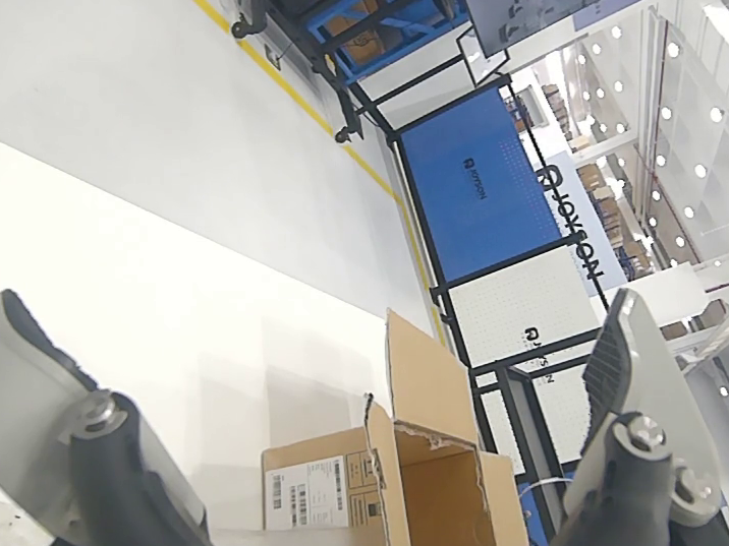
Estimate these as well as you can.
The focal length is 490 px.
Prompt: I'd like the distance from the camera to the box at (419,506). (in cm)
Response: The box at (419,506) has a depth from the camera of 71.7 cm.

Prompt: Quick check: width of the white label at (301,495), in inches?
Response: To fit around the white label at (301,495), the fingers should spread 2.3 in.

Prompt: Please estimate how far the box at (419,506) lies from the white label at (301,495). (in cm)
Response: The segment joining the box at (419,506) and the white label at (301,495) has a length of 30.3 cm.

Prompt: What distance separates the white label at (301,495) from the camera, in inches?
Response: In camera coordinates, the white label at (301,495) has a depth of 18.8 in.

